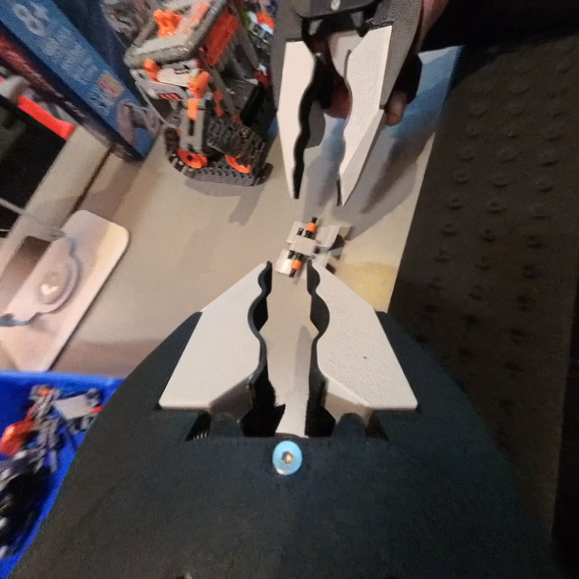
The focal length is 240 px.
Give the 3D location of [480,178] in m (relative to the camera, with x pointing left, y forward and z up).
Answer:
(-0.142, 0.180, 0.082)

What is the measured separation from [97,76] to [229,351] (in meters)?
0.43

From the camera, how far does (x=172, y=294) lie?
0.28 metres

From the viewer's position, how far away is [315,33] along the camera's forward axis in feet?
0.53

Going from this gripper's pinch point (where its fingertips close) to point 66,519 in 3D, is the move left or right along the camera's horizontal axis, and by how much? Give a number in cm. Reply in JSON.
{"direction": "left", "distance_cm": 4.1}

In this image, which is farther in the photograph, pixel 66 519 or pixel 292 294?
pixel 292 294

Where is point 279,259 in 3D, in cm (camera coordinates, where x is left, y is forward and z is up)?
(1.0, 23.7, 3.0)

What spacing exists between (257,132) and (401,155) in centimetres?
15.7

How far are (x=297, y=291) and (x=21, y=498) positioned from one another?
32.4 cm

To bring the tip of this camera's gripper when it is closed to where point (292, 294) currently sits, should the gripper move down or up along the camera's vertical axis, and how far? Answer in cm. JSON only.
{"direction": "down", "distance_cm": 2.0}

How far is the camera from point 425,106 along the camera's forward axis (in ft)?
0.79

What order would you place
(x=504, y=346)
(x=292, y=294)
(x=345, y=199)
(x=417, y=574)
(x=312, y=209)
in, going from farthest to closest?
(x=312, y=209) → (x=292, y=294) → (x=345, y=199) → (x=504, y=346) → (x=417, y=574)

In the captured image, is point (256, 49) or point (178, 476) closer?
point (178, 476)

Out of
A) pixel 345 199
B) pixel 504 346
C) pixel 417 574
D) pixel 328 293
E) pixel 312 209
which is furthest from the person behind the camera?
pixel 312 209

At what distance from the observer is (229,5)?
213 millimetres

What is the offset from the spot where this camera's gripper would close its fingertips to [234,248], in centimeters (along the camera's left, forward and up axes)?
(6.0, 11.4, 2.9)

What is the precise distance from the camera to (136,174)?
377 millimetres

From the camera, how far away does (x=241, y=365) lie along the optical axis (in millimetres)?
73

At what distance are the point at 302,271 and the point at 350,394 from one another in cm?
17.0

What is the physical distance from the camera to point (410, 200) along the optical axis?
0.705 ft

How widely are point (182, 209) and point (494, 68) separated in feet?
1.12

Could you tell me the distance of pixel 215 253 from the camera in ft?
0.90

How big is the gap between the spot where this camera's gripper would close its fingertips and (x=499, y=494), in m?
0.12

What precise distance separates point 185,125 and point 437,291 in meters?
0.24

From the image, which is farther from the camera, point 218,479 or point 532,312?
point 532,312

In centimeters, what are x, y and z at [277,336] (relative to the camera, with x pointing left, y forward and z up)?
(1.0, 21.7, -4.2)

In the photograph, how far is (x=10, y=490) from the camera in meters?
0.23
